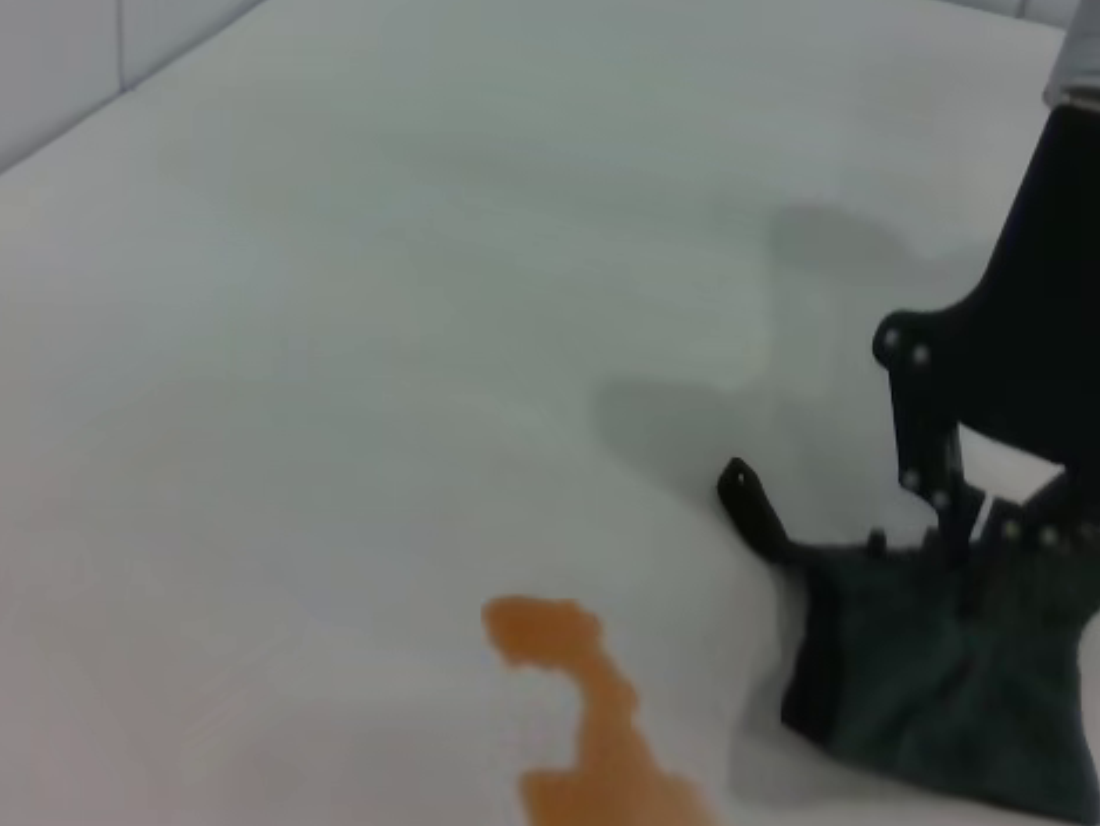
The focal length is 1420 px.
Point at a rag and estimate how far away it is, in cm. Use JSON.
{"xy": [965, 676], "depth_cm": 42.7}
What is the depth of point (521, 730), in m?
0.407
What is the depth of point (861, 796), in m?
0.403
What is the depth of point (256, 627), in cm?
42.6
